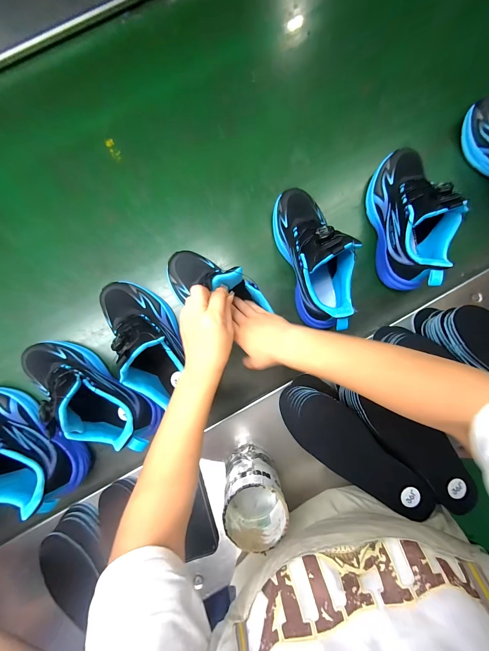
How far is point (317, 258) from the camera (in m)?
0.383
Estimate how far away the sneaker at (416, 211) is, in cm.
43.2
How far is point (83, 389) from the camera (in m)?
0.348
